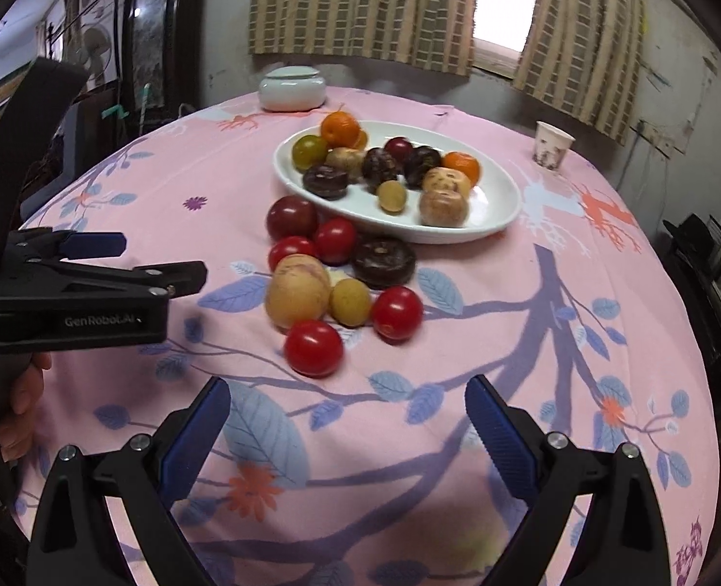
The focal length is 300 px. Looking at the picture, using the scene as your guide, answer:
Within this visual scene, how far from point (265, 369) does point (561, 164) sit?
2.124 feet

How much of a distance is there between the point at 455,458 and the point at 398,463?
3.0cm

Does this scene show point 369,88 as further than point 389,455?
Yes

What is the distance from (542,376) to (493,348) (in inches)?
1.58

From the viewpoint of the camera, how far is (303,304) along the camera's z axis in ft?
0.502

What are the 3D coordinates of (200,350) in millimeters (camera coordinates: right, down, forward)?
(-92, 33, 153)

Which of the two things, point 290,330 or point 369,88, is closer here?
point 290,330

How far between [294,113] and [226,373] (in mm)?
502

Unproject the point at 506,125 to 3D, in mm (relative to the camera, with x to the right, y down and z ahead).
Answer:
(566, -640, 913)

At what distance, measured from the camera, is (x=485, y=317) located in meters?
0.194

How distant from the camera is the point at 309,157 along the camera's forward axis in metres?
0.270

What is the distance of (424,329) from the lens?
0.183m

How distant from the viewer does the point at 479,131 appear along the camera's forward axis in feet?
1.655

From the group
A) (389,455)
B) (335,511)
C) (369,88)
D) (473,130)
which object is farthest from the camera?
(369,88)

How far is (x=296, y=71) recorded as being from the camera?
1.479 ft

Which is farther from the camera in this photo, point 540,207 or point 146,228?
point 540,207

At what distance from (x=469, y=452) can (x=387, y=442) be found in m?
0.043

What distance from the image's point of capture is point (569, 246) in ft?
0.881

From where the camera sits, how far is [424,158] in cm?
26.1

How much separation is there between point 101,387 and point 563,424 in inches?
11.19

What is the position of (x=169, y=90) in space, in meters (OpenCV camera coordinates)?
(-0.915, -0.992, 0.972)

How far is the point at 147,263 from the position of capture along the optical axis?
19.4cm

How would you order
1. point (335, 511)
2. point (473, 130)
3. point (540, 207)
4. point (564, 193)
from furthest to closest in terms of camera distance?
point (473, 130) > point (564, 193) > point (540, 207) > point (335, 511)
